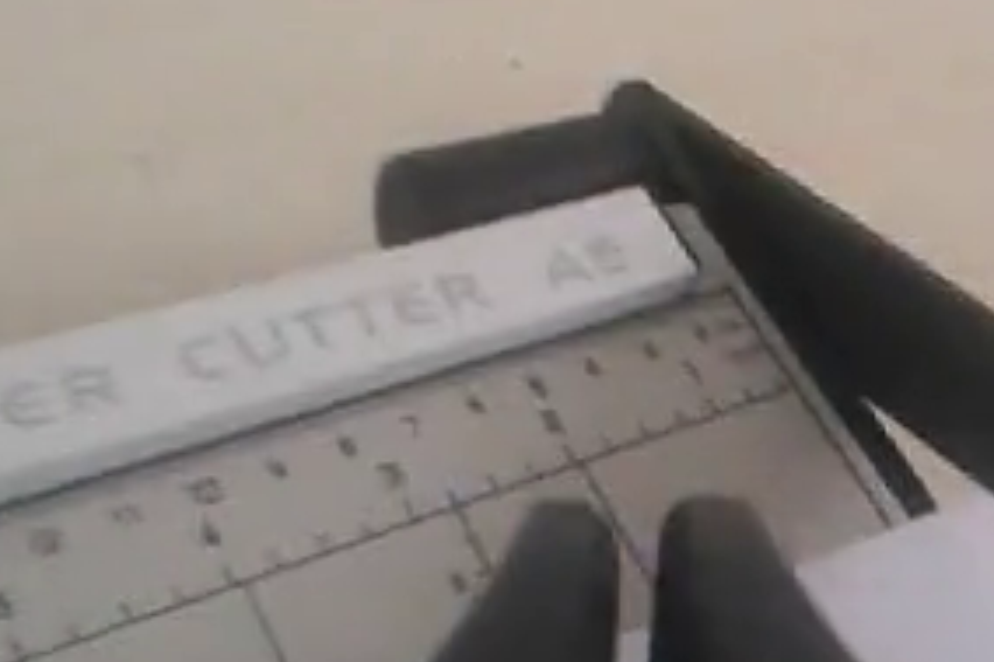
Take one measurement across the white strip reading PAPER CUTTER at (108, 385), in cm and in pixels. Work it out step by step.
Physical span: about 1.8 cm
Edge pixels: (94, 328), (129, 467)
Span in pixels = sqrt((129 - 94)^2 + (467 - 328)^2) = 143 px
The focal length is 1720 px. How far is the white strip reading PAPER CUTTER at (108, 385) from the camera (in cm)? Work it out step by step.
Depth = focal length * physical span / span in pixels = 1720 * 1.8 / 143 = 21.7 cm
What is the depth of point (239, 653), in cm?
20.5
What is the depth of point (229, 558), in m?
0.212
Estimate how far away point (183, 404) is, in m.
0.214
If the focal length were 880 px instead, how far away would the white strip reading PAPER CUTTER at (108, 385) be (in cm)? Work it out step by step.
Depth = focal length * physical span / span in pixels = 880 * 1.8 / 143 = 11.1 cm
